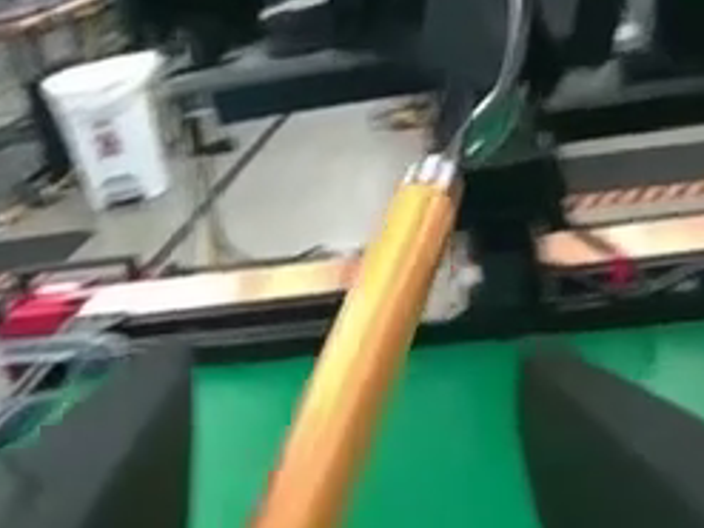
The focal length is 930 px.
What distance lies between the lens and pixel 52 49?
4.781 m

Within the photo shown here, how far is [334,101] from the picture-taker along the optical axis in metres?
1.038

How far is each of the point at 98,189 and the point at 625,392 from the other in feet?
13.236

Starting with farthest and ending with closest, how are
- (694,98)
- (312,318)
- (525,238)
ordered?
(694,98) > (312,318) > (525,238)

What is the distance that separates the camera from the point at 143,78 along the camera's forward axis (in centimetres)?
382.4

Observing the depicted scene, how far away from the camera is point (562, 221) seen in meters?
0.671

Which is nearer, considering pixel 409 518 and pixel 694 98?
pixel 409 518

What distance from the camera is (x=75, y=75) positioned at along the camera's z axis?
12.818 feet

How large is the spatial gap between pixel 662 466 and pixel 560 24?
0.132m

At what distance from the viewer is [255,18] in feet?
0.824

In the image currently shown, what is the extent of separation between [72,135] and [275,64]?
119.47 inches

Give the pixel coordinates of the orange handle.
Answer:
[340,412]

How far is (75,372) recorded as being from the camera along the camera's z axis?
73.4cm

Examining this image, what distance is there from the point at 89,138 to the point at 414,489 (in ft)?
11.793

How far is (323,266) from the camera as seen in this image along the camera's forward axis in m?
0.835

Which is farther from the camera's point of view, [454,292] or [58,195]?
[58,195]

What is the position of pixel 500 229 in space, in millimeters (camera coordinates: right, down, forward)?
(102, -25, 655)

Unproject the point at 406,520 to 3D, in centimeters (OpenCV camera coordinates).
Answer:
(2.8, 13.6, 50.5)
